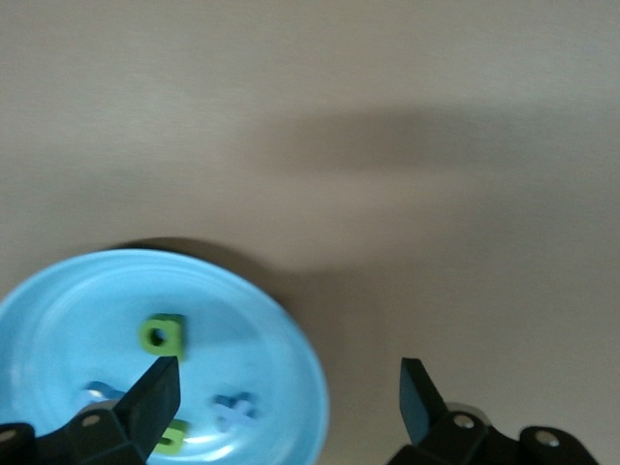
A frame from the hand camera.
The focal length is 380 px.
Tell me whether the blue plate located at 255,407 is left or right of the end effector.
left
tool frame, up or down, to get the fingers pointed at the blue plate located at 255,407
down
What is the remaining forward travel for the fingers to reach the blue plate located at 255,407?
2.9 inches
